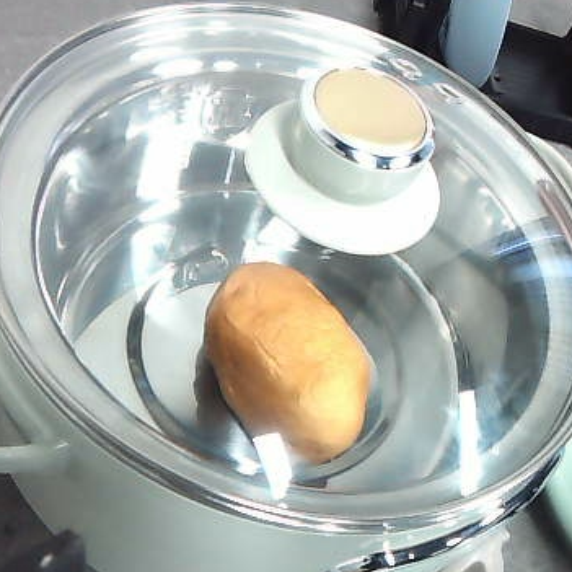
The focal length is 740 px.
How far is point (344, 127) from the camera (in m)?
0.232
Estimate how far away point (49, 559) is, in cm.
11.1
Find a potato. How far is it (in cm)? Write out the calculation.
Pixel: (286, 352)
Edges: (225, 278), (348, 447)
Span in the image = sqrt((348 - 225)^2 + (447 - 278)^2) = 209 px
Physical span ≈ 8.7 cm
Distance = focal length * physical span / span in the image = 740 * 8.7 / 209 = 30.8 cm
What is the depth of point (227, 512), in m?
0.218
